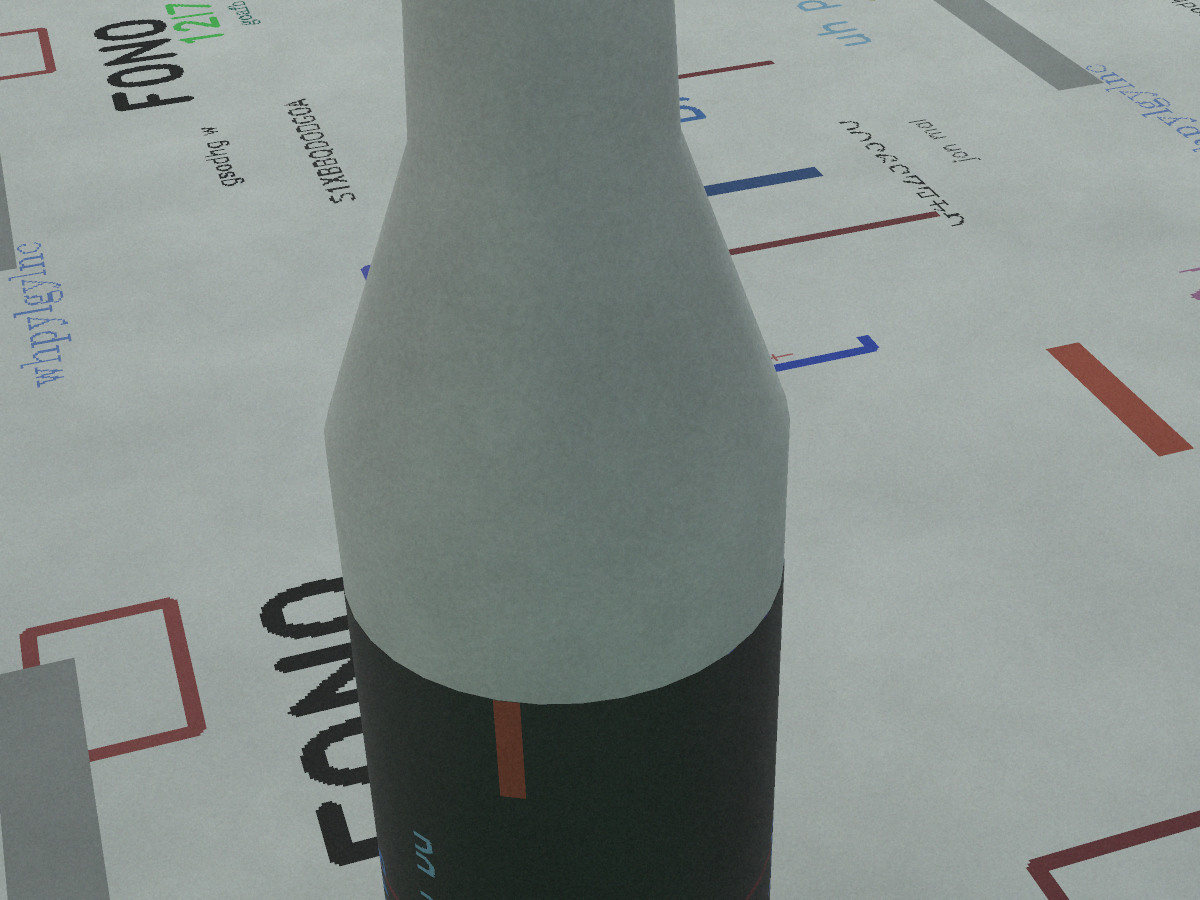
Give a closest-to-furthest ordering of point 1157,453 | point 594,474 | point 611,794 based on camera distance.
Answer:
point 594,474 → point 611,794 → point 1157,453

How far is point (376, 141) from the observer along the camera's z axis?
2.058ft

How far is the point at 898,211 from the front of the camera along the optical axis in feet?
1.886

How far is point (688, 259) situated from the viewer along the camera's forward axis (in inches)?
8.15

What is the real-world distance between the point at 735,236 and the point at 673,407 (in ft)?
1.190

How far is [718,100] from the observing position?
649 millimetres

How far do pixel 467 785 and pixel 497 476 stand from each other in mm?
48

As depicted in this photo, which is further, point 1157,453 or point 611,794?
point 1157,453

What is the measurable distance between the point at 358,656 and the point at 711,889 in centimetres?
5.9

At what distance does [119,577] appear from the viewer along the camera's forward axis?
0.429 m

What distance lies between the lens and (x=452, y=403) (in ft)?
0.675

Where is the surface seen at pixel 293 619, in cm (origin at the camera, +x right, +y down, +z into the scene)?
(-7.1, 3.9, 41.5)

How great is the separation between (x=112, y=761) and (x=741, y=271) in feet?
0.825

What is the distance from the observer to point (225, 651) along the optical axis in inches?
15.99

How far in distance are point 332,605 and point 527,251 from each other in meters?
0.234

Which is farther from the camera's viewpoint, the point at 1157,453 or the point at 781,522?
the point at 1157,453

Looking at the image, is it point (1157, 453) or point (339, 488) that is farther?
point (1157, 453)

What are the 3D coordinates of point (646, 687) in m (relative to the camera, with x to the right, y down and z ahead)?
(0.006, 0.029, 0.222)

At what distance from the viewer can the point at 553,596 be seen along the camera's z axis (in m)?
0.211

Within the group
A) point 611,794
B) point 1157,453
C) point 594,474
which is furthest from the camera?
point 1157,453

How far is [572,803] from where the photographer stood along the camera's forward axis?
231 millimetres

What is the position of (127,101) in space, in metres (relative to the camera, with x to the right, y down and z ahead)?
(-0.174, -0.128, 0.661)

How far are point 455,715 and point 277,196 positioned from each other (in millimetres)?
396
